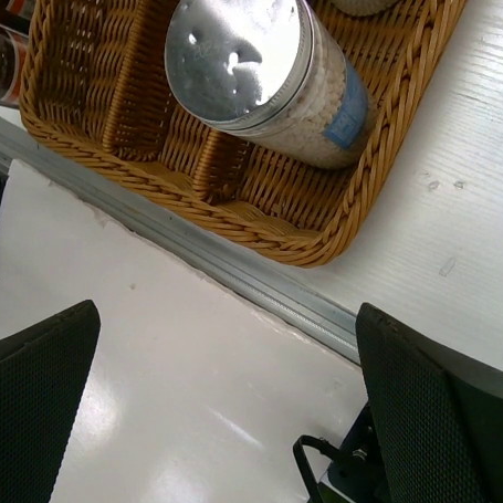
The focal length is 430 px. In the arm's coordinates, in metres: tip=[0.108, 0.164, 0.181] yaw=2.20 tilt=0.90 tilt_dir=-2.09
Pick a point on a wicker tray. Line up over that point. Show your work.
Wicker tray: pixel (97, 104)
Where the gripper would land: (349, 267)
Gap right in the picture ~ -0.221 m
Gap up in the picture ~ 0.133 m
Picture right, in the arm's axes = (cos(yaw), sin(yaw)) = (cos(2.20), sin(2.20)) = (-0.589, 0.808)
Picture up, in the arm's axes = (-sin(yaw), cos(yaw)) = (-0.808, -0.589)
Move = gap right * picture right + gap up * picture up = -0.221 * (-0.589, 0.808) + 0.133 * (-0.808, -0.589) = (0.023, -0.257) m
New position = tip + move = (0.108, 0.164) + (0.023, -0.257) = (0.131, -0.093) m
Distance to move = sqrt(0.023**2 + (-0.257)**2) = 0.258 m
Lined up to begin with (within 0.02 m)? 0.258 >= 0.02, so no
